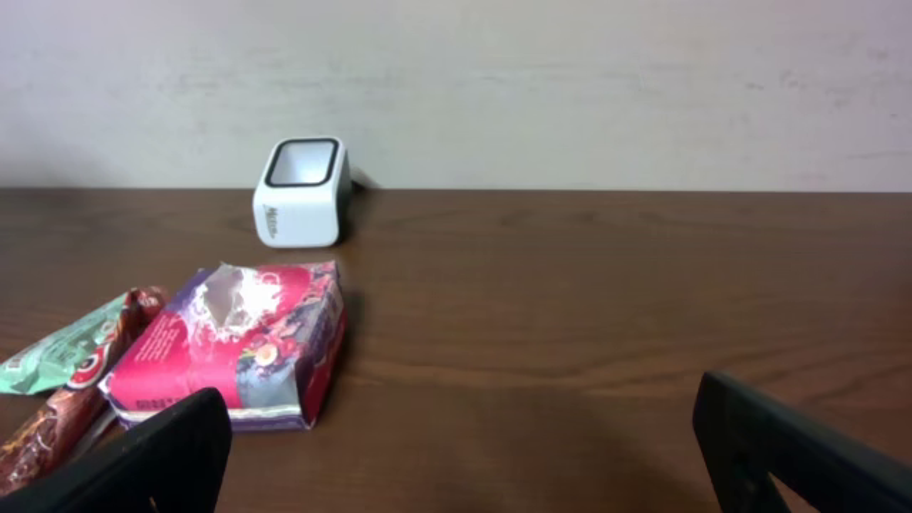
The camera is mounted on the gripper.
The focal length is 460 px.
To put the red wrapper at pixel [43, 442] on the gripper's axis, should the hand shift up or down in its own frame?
down

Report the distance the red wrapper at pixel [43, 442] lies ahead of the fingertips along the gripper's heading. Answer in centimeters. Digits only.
12.2

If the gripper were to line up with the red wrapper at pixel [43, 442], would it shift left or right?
left

